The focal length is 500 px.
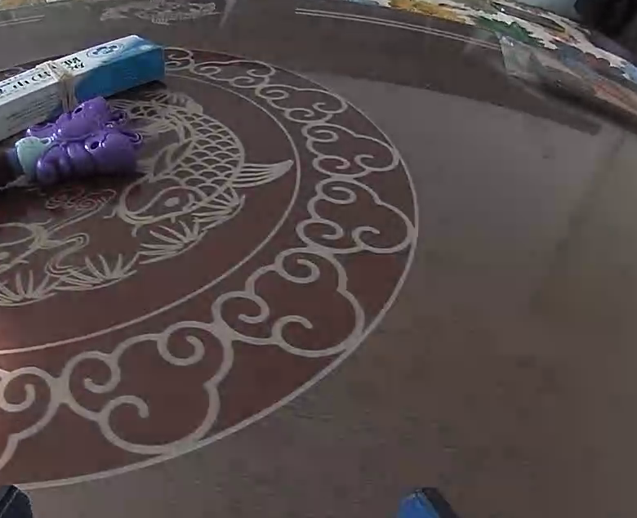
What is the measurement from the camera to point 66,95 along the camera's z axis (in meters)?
0.26

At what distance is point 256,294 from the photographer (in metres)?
0.18

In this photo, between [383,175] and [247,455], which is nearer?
[247,455]

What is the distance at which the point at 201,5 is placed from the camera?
17.34 inches

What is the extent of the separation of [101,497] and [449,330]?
131mm

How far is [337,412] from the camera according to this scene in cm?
14.9

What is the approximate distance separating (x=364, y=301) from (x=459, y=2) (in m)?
0.94

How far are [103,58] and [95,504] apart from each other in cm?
25.6

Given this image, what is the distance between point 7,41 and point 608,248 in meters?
0.49

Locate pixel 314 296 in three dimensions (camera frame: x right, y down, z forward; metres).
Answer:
(-0.001, 0.014, 0.182)

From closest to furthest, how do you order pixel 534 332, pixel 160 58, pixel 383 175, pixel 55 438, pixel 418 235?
pixel 55 438, pixel 534 332, pixel 418 235, pixel 383 175, pixel 160 58

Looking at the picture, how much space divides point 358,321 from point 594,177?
0.22 metres

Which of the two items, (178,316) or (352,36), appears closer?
(178,316)

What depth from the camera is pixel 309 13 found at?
0.44 metres

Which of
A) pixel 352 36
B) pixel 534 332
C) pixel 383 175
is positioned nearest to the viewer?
pixel 534 332

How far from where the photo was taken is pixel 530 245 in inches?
8.91

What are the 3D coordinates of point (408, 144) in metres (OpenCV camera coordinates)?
(0.052, -0.064, 0.274)

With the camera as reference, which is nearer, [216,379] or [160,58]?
[216,379]

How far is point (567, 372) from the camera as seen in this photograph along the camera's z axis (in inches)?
6.90

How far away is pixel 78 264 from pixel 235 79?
0.18 metres

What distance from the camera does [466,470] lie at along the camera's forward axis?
0.463ft

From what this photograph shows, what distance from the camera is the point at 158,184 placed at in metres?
0.22

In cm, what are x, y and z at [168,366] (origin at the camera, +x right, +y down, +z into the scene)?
(-4.7, 3.4, 15.2)
